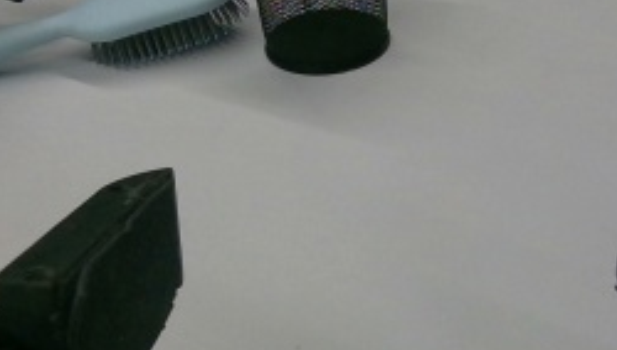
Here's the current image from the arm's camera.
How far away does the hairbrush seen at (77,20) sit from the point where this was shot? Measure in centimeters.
35
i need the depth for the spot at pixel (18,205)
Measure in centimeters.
27
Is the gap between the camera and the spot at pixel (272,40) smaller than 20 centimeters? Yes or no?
No
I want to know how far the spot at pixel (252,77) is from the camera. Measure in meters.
0.33
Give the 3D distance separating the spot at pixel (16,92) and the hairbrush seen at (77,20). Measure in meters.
0.06
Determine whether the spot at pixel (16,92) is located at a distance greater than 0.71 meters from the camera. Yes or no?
No
